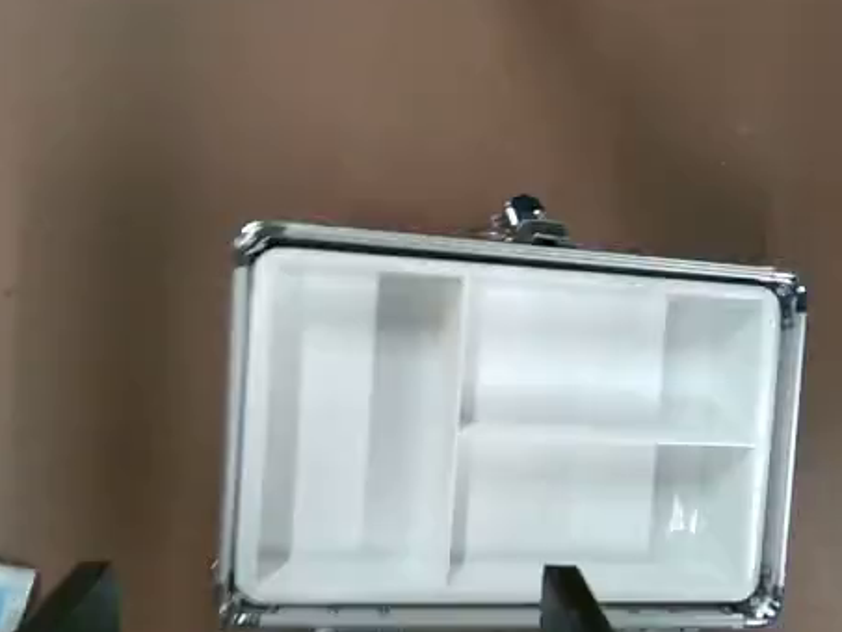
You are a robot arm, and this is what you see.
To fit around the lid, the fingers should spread 16.1 cm.
